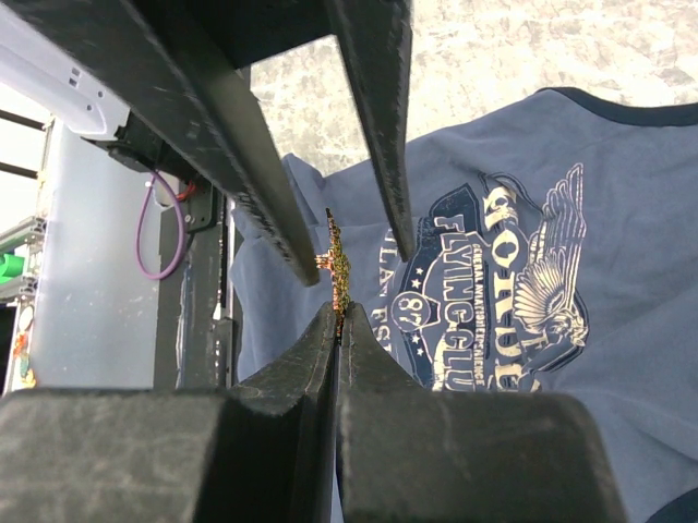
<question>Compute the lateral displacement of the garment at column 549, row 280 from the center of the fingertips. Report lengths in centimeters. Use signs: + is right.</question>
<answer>+15</answer>
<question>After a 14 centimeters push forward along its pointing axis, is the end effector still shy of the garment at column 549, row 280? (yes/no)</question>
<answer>no</answer>
